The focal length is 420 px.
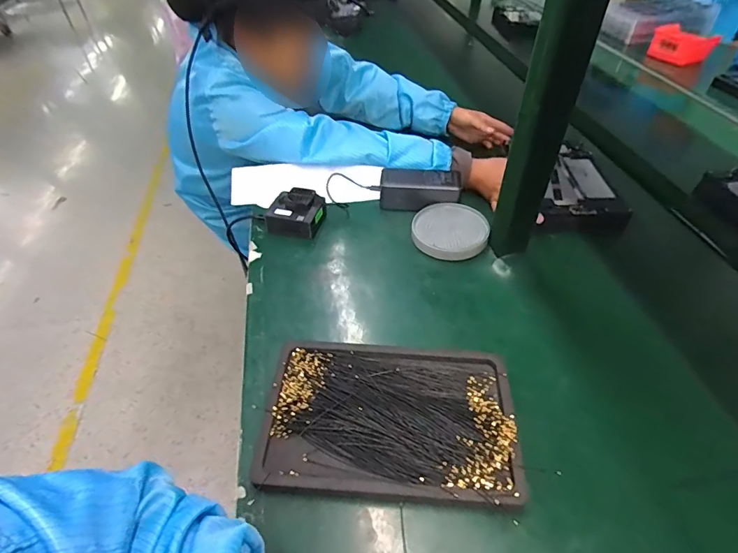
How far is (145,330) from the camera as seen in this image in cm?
133.8

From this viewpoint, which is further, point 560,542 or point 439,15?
point 439,15

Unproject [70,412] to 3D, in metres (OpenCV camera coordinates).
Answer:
(-0.861, 0.392, 1.196)

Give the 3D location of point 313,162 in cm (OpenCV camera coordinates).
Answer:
(-9.0, -18.5, 67.3)

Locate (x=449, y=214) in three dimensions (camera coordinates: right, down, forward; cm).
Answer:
(12.0, -9.3, 62.3)

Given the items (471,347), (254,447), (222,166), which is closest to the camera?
(254,447)

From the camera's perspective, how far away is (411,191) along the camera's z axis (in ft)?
2.113

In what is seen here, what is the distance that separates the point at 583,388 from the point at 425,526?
0.221 m

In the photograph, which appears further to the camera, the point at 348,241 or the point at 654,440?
the point at 348,241

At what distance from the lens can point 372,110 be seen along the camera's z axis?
82.1cm

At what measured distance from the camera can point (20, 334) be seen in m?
1.371

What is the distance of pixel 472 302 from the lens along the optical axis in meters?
0.534

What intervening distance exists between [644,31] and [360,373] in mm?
1306

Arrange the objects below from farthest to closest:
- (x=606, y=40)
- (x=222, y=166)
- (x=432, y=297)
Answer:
(x=606, y=40) → (x=222, y=166) → (x=432, y=297)

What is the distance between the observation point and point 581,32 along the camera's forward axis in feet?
1.260

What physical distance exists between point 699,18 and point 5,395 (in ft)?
7.982

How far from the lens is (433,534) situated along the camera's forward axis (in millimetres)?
352

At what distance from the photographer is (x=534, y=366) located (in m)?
0.461

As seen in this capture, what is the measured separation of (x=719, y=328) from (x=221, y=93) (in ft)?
3.262

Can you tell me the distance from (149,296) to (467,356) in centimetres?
124.8

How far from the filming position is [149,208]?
155.0 centimetres

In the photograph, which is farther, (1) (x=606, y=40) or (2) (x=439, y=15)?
(2) (x=439, y=15)

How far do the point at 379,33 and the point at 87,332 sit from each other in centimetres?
135.6
